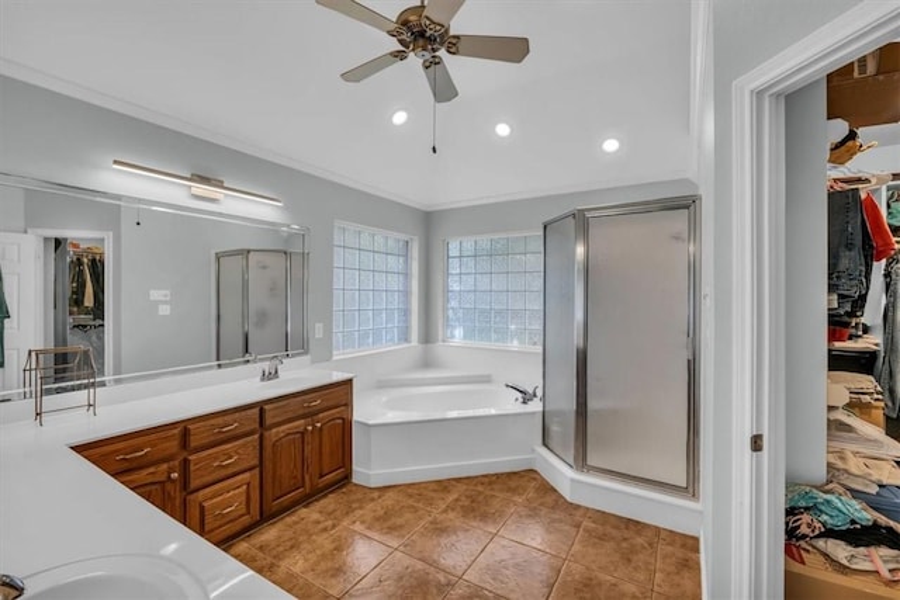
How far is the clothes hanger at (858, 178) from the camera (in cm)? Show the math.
Endpoints: (827, 172), (891, 180)
Real size ≈ 32.3 cm
Size in the image = √((891 − 827)² + (180 − 172)²) = 64 px
Focal length ≈ 400 px
Distance = focal length × real size ÷ size in the image = 400 × 32.3 ÷ 64 = 201.9 cm
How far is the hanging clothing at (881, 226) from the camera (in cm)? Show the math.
Endpoints: (868, 191), (884, 260)
Real size ≈ 33.8 cm
Size in the image = √((884 − 868)² + (260 − 191)²) = 71 px
Distance = focal length × real size ÷ size in the image = 400 × 33.8 ÷ 71 = 190.4 cm
